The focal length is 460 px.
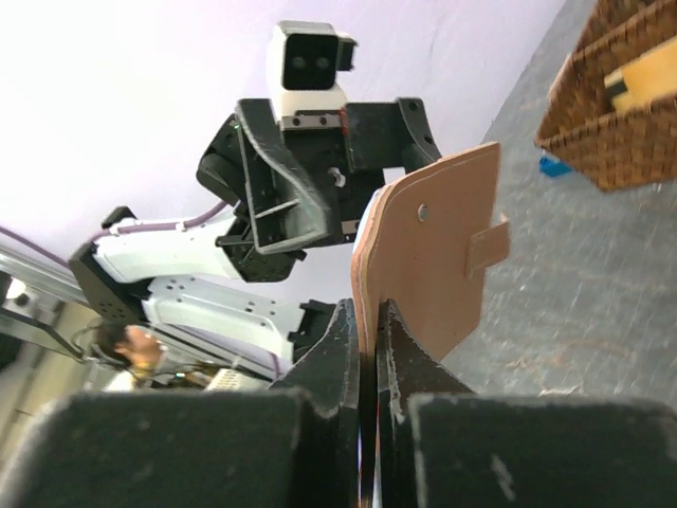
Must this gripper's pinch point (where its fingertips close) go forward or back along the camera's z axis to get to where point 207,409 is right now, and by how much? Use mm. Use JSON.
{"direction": "back", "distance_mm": 115}

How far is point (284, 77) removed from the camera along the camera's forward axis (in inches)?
12.86

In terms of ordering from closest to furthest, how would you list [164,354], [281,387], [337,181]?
[281,387]
[337,181]
[164,354]

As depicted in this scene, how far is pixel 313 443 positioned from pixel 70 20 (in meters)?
0.92

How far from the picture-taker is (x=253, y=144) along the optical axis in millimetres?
300

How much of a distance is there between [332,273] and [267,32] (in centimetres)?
44.2

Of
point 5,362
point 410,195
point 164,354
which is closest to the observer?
point 410,195

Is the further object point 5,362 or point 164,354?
point 5,362

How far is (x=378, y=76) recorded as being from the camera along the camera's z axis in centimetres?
79.7

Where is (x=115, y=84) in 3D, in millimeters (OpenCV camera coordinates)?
(-369, -283, 792)

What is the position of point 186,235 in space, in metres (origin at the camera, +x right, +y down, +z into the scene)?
(-0.154, -0.019, 0.483)

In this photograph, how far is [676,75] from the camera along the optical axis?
0.32 m

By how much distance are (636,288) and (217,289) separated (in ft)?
1.52

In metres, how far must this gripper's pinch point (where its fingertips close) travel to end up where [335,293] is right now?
0.77

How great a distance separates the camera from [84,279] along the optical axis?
21.54 inches

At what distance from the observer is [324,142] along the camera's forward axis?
13.32 inches

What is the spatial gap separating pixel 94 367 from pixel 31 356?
14.391 ft

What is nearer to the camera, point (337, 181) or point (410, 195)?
point (410, 195)

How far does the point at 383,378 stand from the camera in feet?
0.28

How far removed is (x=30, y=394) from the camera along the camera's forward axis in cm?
456.6

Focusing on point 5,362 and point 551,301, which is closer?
point 551,301

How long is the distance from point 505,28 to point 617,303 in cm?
63.9

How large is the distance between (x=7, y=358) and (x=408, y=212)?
5.07 m

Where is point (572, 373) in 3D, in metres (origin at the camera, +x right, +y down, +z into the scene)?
(0.172, 0.088, 0.321)

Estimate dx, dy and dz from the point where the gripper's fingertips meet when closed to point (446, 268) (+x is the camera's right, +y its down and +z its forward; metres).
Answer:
(0.034, -0.011, 0.036)

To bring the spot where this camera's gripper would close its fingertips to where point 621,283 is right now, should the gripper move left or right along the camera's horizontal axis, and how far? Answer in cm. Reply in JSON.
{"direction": "right", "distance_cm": 19.5}

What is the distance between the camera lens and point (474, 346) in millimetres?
466
